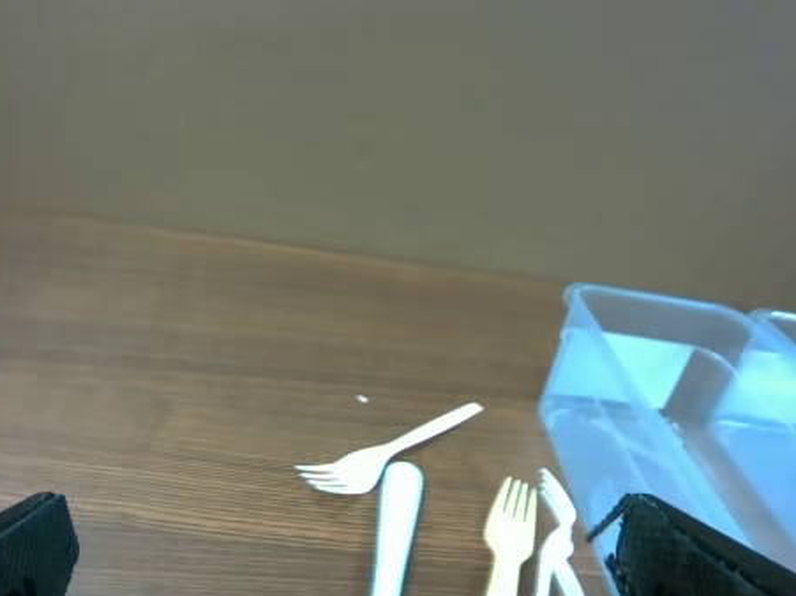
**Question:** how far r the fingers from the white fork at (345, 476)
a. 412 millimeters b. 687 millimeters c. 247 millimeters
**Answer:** c

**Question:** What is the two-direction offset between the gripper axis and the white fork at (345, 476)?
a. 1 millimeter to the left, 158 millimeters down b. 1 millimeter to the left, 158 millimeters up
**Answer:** a

